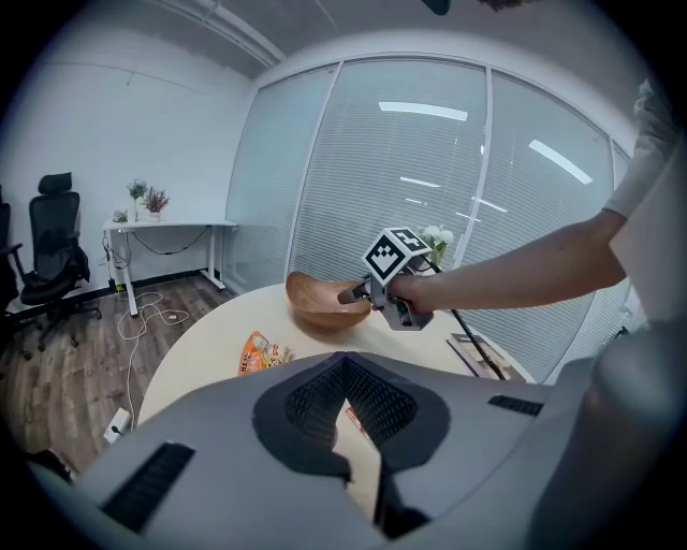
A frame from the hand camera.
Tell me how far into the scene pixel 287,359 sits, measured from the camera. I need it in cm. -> 25.6 cm.
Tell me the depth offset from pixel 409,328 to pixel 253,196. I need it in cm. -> 103.6 cm.
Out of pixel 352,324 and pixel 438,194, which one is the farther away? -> Pixel 438,194.
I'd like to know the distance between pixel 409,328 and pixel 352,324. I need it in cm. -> 14.0 cm.
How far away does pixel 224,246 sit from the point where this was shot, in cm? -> 162.5 cm.
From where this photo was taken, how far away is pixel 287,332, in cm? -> 34.8 cm.
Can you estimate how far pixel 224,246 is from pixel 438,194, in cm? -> 208.2 cm.
